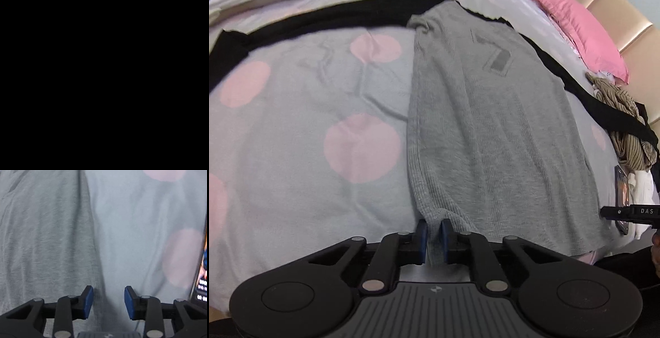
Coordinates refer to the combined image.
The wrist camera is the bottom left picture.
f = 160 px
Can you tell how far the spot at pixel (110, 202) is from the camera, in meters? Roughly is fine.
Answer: 0.20 m
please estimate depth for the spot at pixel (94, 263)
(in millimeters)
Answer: 179 mm
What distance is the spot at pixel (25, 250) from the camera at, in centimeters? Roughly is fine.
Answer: 21 cm
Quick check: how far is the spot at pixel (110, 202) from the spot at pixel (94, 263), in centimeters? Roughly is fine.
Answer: 8 cm
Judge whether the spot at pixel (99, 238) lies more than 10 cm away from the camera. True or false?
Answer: True
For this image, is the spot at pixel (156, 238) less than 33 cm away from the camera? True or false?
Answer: True
